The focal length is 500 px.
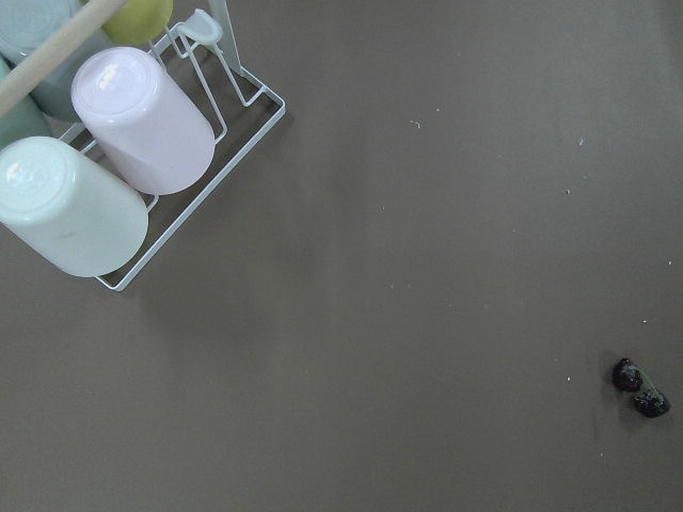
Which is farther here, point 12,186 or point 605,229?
point 605,229

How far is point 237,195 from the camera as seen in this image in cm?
45.4

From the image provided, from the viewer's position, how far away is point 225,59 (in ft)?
1.517

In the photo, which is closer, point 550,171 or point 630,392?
point 630,392

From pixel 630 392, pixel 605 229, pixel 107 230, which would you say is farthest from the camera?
pixel 605 229

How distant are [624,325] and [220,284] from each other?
371 millimetres

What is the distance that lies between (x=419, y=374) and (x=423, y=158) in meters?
0.202

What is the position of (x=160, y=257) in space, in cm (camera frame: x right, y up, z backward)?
(-16.0, 0.1, -43.8)

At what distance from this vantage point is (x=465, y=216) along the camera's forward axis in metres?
0.467

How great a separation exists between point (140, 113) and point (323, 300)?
0.708 ft

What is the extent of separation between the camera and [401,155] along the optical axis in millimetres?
474

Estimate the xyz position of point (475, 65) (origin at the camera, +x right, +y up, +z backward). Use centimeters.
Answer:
(13.4, 19.5, -50.0)

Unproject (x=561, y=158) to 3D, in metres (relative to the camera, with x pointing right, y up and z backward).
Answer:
(0.215, 0.099, -0.486)

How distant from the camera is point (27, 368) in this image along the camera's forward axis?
41.1cm

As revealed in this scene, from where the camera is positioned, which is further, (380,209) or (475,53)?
(475,53)

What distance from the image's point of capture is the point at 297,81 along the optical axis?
48.1 centimetres

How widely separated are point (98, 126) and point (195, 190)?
153 mm

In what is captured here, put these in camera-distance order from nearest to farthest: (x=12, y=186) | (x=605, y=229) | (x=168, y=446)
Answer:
(x=12, y=186), (x=168, y=446), (x=605, y=229)

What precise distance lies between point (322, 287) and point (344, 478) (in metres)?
0.161

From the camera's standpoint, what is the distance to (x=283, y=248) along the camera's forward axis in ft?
1.469

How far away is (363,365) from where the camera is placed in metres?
0.433

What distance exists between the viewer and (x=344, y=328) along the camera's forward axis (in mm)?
438

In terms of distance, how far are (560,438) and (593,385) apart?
0.057 metres
